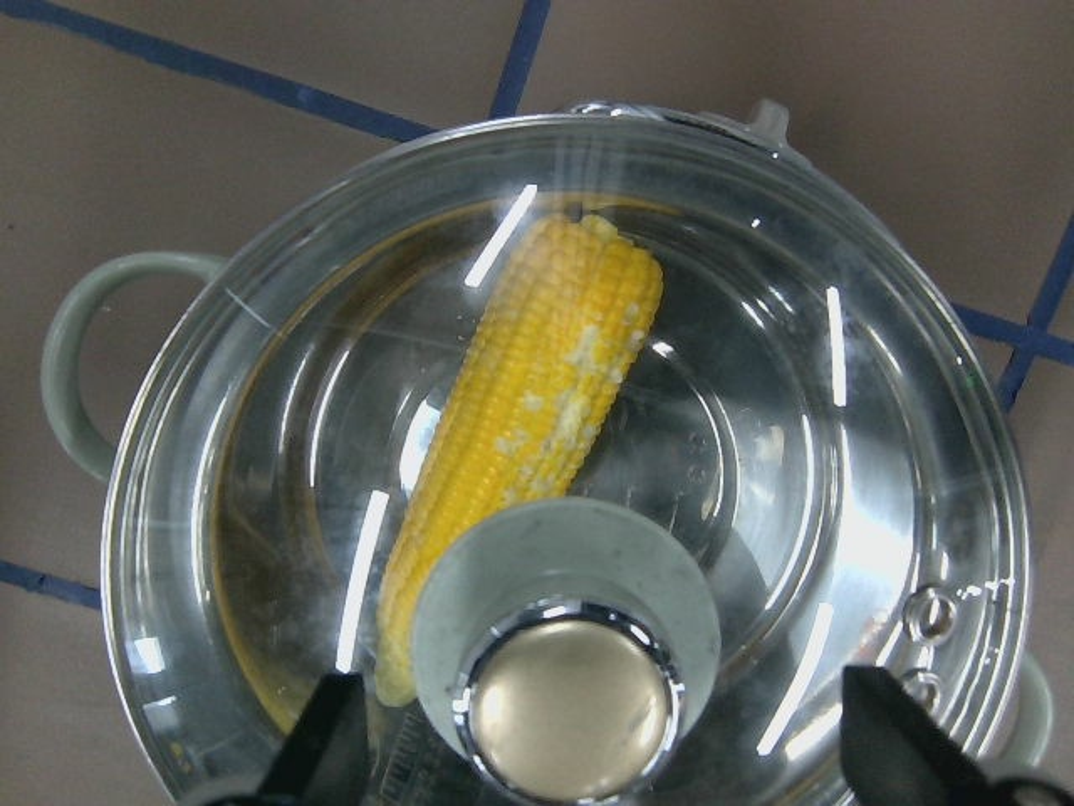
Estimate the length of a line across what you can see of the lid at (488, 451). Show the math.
True size ≈ 23.9 cm
Endpoints: (123, 444), (1014, 462)
Size in the image = √((1014 − 123)² + (462 − 444)²) = 891 px
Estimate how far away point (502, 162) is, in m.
0.205
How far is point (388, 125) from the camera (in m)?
0.316
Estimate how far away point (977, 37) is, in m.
0.309
